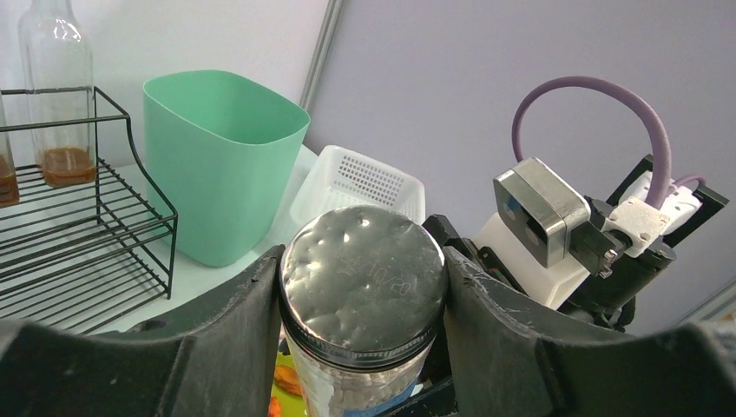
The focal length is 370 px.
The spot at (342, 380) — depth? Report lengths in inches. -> Somewhere near 5 in.
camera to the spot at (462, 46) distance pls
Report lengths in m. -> Roughly 0.82 m.
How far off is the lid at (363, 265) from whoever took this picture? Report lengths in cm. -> About 13 cm from the camera.
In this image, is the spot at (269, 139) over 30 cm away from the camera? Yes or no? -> yes
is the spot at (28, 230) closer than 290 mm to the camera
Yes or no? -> no
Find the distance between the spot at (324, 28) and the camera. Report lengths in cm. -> Maybe 97 cm.
